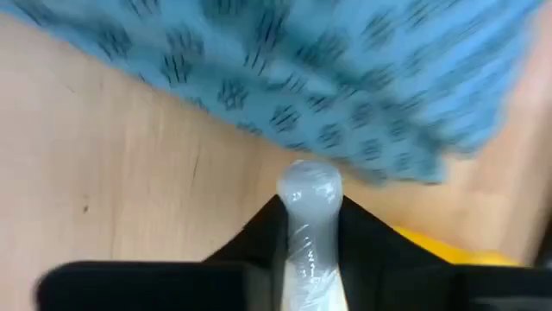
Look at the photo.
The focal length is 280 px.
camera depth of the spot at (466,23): 109 mm.
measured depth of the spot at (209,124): 131 mm.
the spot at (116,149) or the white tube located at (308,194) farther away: The spot at (116,149).
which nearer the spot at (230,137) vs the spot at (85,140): The spot at (85,140).
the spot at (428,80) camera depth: 109 mm.
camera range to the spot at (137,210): 124 mm.
